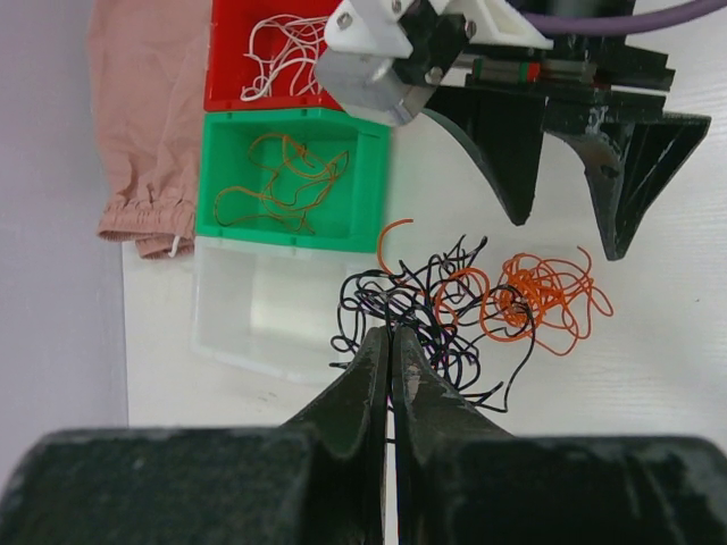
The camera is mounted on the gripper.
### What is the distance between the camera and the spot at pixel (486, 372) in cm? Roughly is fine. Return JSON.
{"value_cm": 43}

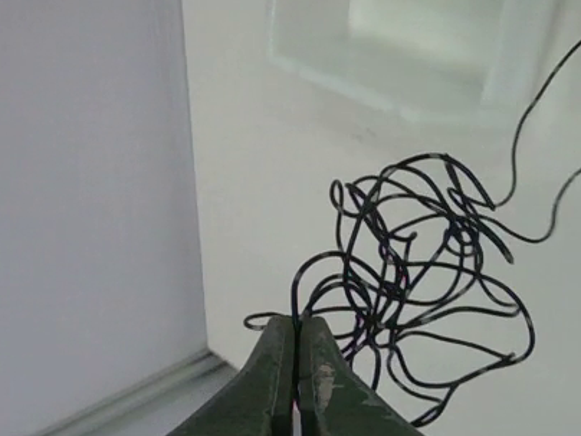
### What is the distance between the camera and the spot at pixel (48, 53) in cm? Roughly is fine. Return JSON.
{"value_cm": 59}

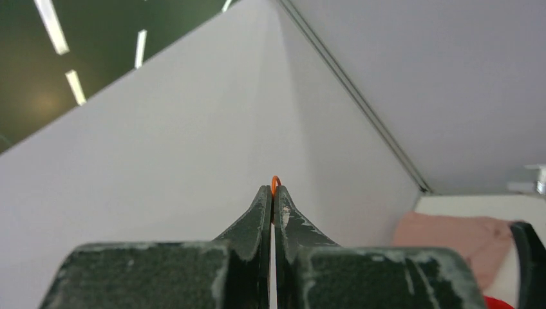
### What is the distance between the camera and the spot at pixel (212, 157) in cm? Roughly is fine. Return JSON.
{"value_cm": 74}

